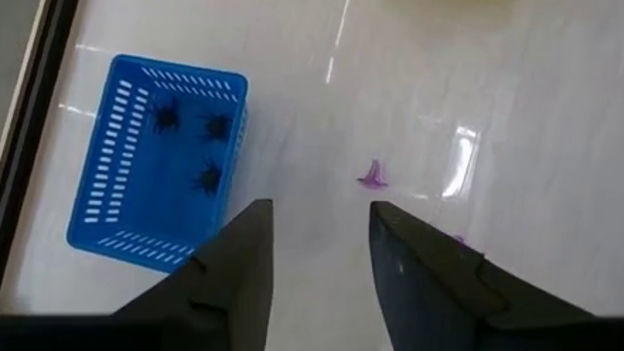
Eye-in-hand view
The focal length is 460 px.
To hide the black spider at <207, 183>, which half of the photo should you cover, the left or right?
left
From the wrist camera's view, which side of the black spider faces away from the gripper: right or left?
left
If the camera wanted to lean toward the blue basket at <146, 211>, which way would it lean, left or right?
left
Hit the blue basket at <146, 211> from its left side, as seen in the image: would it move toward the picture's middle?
yes
